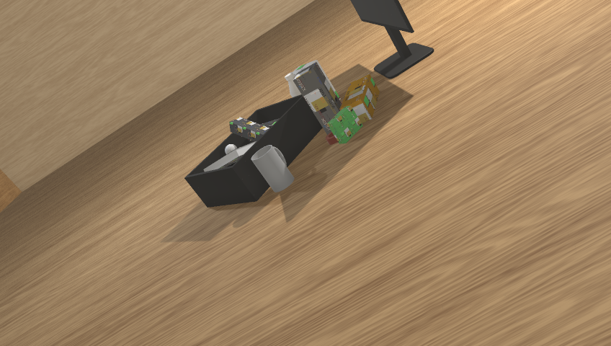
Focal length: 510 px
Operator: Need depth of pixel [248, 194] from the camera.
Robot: Approximately 142 cm
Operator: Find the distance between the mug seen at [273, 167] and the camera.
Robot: Approximately 135 cm
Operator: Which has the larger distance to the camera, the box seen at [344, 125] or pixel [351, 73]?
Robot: Pixel [351, 73]
